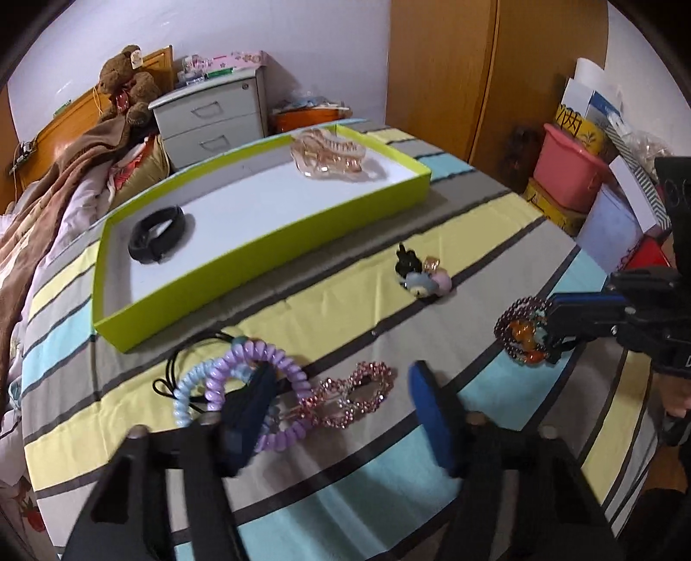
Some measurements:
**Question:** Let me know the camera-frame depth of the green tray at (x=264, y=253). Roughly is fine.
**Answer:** 0.16 m

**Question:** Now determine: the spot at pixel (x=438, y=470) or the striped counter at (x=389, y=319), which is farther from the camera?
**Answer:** the striped counter at (x=389, y=319)

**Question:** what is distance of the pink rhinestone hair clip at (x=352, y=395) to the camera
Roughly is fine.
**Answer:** 0.13 m

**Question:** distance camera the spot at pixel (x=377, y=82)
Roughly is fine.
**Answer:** 1.05 m

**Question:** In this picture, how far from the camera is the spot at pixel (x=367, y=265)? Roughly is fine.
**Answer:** 0.18 m

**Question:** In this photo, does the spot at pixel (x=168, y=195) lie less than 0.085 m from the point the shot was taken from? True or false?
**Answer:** false

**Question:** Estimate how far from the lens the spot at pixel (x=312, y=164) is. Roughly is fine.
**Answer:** 0.23 m

